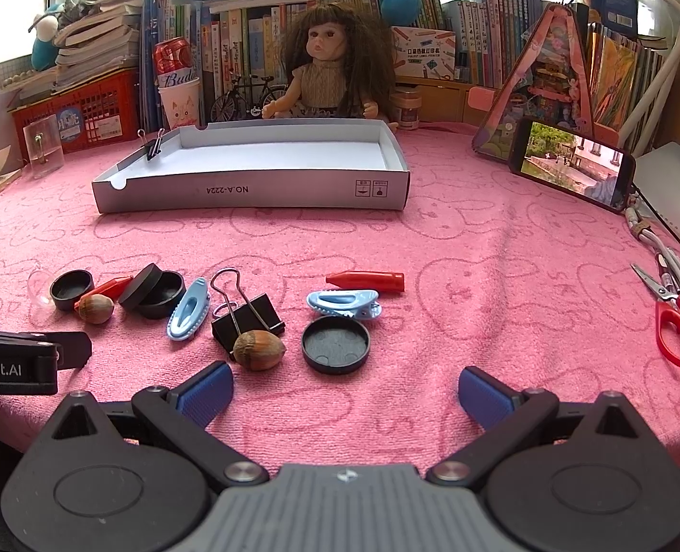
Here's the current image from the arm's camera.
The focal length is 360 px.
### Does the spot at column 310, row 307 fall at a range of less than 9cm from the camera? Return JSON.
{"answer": false}

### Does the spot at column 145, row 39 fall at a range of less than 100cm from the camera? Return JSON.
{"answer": true}

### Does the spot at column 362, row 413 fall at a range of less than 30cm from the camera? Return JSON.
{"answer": true}

